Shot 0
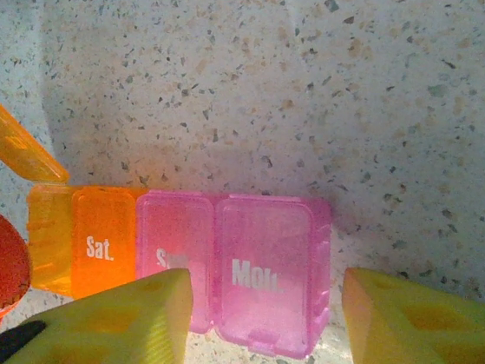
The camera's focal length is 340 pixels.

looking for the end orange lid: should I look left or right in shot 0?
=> left
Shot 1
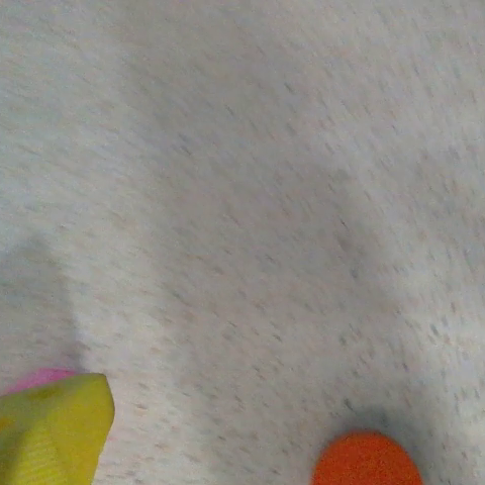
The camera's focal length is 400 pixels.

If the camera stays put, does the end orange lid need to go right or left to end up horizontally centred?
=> left
